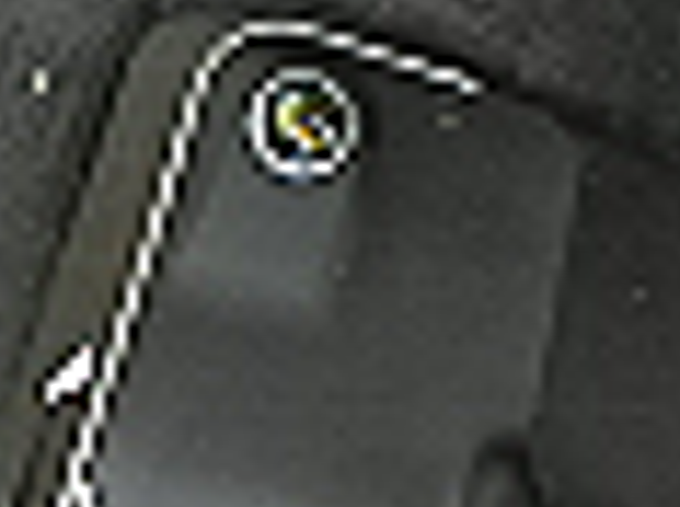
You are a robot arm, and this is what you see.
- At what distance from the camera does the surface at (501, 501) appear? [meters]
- 0.532 meters, roughly.
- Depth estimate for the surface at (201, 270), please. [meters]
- Looks like 0.509 meters.
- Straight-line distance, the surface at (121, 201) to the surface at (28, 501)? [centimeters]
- Around 15.2 centimeters.
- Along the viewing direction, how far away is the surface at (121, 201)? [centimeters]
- Its depth is about 55.6 centimeters.
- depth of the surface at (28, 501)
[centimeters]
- Looks like 51.9 centimeters.
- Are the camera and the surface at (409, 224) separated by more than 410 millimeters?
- yep
